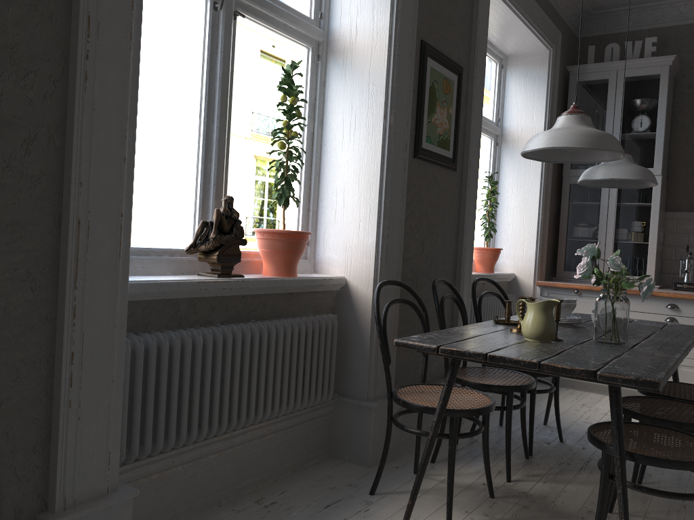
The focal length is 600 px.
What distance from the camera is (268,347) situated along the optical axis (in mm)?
2502

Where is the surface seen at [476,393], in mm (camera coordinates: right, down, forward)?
(458, 591, 2663)

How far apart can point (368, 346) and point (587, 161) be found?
4.26 ft

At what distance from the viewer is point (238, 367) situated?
232cm

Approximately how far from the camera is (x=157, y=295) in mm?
2067

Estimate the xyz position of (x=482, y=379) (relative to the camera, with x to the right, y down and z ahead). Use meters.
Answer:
(0.54, 0.59, 2.97)

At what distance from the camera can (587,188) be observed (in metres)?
5.23

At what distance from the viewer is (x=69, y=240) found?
156 cm

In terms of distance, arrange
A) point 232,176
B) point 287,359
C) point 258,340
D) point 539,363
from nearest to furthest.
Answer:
point 539,363 → point 258,340 → point 287,359 → point 232,176

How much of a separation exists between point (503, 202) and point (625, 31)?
6.49ft

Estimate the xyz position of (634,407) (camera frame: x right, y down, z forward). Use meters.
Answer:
(1.13, 0.64, 2.59)

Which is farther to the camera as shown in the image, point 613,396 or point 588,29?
point 588,29

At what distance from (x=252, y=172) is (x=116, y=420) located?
20.5ft

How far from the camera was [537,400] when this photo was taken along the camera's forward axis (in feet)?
14.5

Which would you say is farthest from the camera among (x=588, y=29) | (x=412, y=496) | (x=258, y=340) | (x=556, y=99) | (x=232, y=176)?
(x=232, y=176)

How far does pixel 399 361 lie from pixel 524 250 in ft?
7.53

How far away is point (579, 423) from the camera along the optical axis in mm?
3874

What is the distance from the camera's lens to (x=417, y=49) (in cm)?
311

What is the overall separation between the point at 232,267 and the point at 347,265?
710 mm

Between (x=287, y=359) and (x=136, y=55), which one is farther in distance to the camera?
(x=287, y=359)

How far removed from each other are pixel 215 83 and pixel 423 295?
62.2 inches

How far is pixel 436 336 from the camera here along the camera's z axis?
2361 mm

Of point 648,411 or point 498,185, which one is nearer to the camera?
point 648,411
